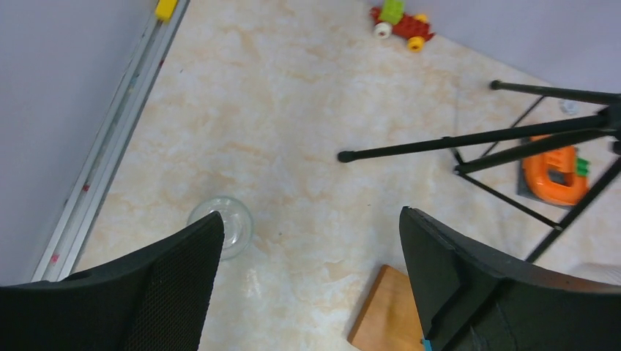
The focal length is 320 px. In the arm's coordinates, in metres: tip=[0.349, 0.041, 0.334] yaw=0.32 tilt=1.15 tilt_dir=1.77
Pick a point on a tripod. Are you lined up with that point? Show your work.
Tripod: pixel (594, 124)
Where the gripper would land if lowered vertically: (258, 246)
Error right in the image: about 0.283 m
Error up in the image: about 0.102 m
Image right, in the arm's axes = (cos(yaw), sin(yaw)) = (cos(0.32), sin(0.32)) = (0.949, 0.315)
Image up, in the arm's axes = (-sin(yaw), cos(yaw)) = (-0.315, 0.949)
Move = error right * image right + error up * image up = 0.283 * (0.949, 0.315) + 0.102 * (-0.315, 0.949) = (0.236, 0.186) m
Goal = tip + move = (0.349, 0.041) + (0.236, 0.186) = (0.585, 0.227) m
Length of the move = sqrt(0.236^2 + 0.186^2) = 0.300 m
Lined up (within 0.02 m)? 0.300 >= 0.02, so no
